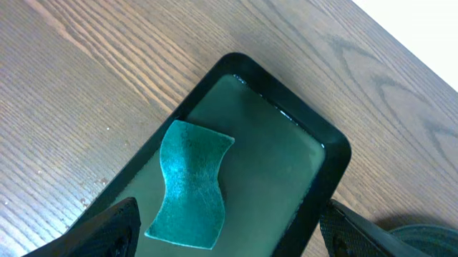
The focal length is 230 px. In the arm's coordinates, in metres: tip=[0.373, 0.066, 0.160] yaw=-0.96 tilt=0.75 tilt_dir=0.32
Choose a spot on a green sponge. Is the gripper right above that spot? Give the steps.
Green sponge: at (189, 186)
Spot straight below the gripper: (193, 197)
Offset right in the picture ~ -0.003 m
Offset up in the picture ~ 0.011 m
Picture right, in the arm's axes = (cos(yaw), sin(yaw)) = (cos(-0.96), sin(-0.96)) = (0.574, -0.819)
Picture up, in the arm's axes = (-sin(yaw), cos(yaw)) = (0.819, 0.574)
Move = offset right * picture right + offset up * picture up = -0.003 * (0.574, -0.819) + 0.011 * (0.819, 0.574) = (0.007, 0.009) m
Goal = tip + move = (0.373, 0.066) + (0.007, 0.009) = (0.380, 0.075) m
Distance to move = sqrt(0.007**2 + 0.009**2) = 0.011 m
Lined up (within 0.02 m)? 0.011 < 0.02, so yes
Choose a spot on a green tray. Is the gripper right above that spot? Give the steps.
Green tray: at (286, 150)
Spot straight below the gripper: (193, 197)
Offset right in the picture ~ 0.114 m
Offset up in the picture ~ 0.055 m
Picture right, in the arm's axes = (cos(yaw), sin(yaw)) = (cos(-0.96), sin(-0.96)) = (0.574, -0.819)
Picture up, in the arm's axes = (-sin(yaw), cos(yaw)) = (0.819, 0.574)
Move = offset right * picture right + offset up * picture up = 0.114 * (0.574, -0.819) + 0.055 * (0.819, 0.574) = (0.110, -0.062) m
Goal = tip + move = (0.373, 0.066) + (0.110, -0.062) = (0.483, 0.004) m
Distance to move = sqrt(0.110**2 + (-0.062)**2) = 0.126 m
Lined up (within 0.02 m)? 0.126 >= 0.02, so no
